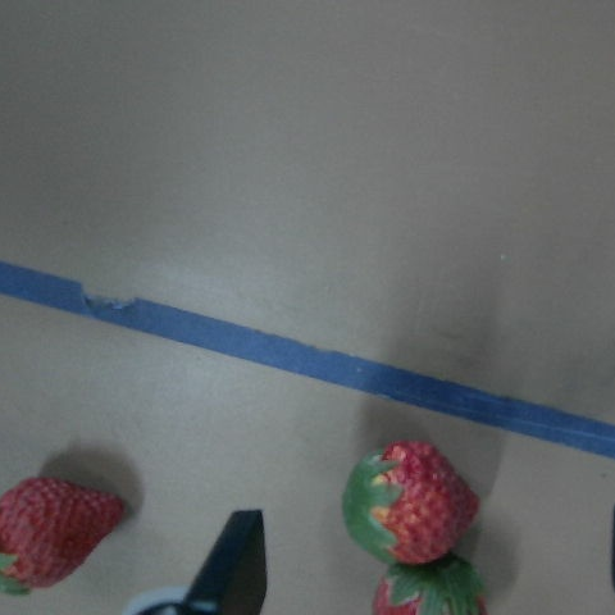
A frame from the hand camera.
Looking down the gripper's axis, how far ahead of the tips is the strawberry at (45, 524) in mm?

6 millimetres

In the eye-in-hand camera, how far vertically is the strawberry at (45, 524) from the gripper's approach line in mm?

4 millimetres down

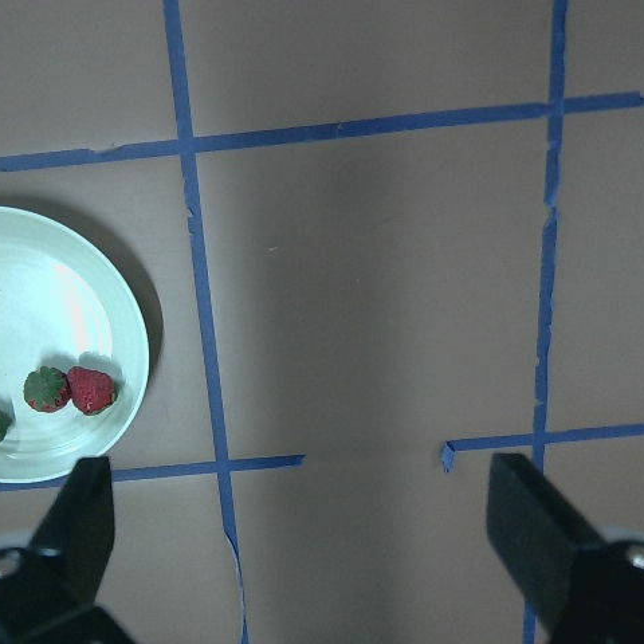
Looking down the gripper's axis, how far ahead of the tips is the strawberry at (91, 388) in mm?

256 millimetres

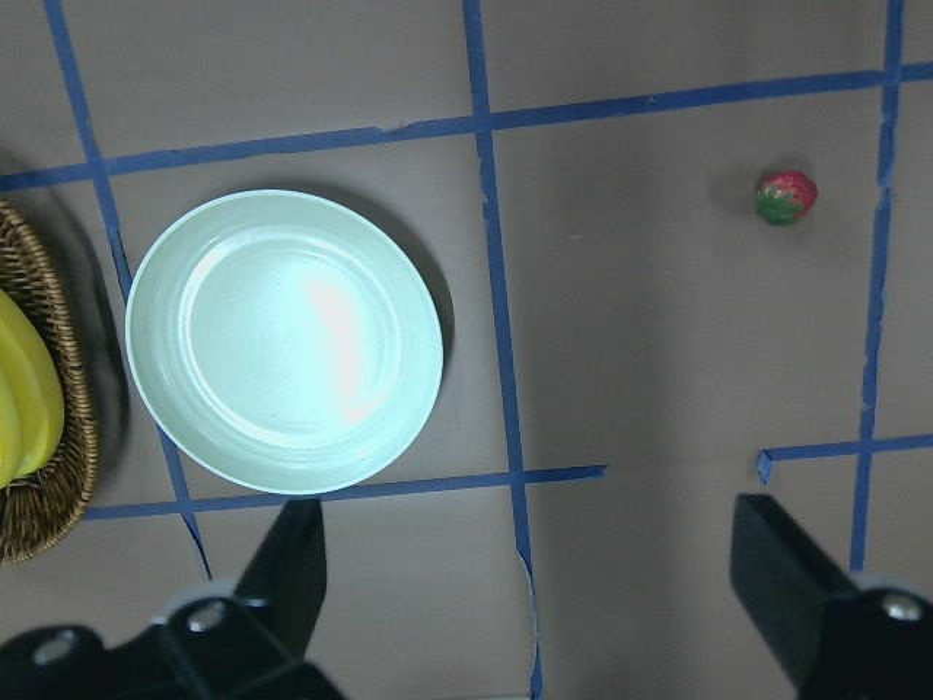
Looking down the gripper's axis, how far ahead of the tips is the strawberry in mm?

253 millimetres

